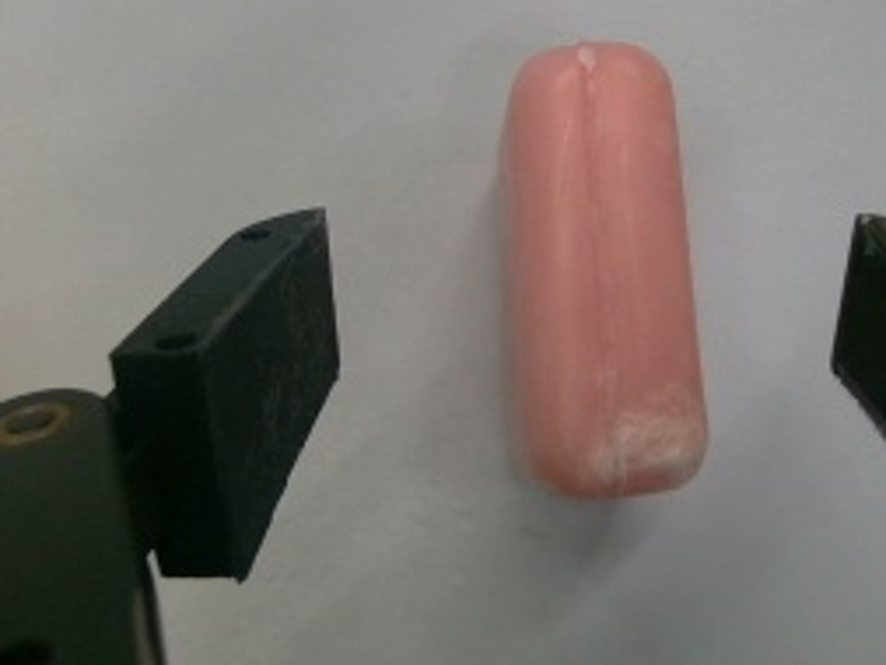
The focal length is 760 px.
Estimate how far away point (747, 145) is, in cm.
18.7
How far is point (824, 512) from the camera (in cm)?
17.0
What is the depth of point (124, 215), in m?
0.168
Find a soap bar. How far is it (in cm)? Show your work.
Position in the image: (604, 337)
Opposite edges: (577, 47), (618, 493)
Size in pixels = sqrt((618 - 577)^2 + (493 - 47)^2) = 448 px
Actual size: about 7.4 cm
Depth = focal length * actual size / size in pixels = 760 * 7.4 / 448 = 12.6 cm
